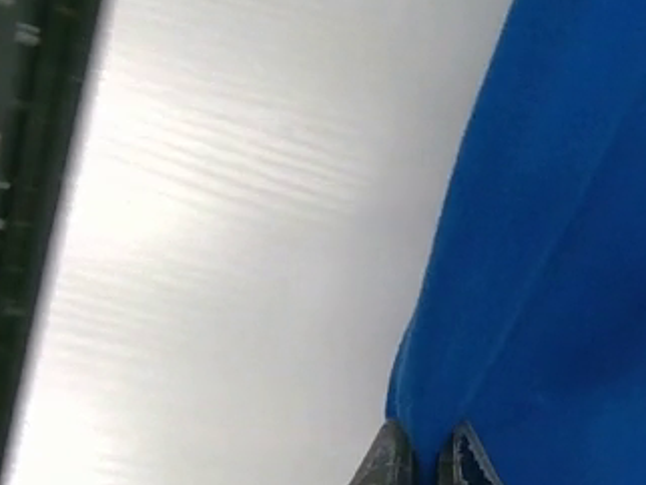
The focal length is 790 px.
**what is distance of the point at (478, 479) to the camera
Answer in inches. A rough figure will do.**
~4 inches

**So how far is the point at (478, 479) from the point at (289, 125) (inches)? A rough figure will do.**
~5 inches

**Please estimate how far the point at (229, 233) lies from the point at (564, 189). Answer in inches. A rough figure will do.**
~4 inches

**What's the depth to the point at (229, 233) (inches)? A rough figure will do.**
~9 inches

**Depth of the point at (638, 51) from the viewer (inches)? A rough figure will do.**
~8 inches

